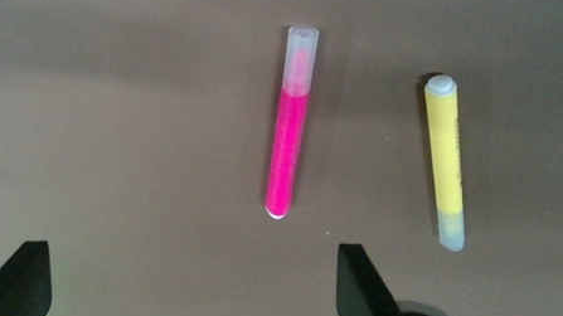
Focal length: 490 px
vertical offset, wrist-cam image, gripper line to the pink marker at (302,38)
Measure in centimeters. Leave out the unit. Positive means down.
-8.0
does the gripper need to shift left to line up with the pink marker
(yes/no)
no
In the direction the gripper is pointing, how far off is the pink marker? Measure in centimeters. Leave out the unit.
9.2
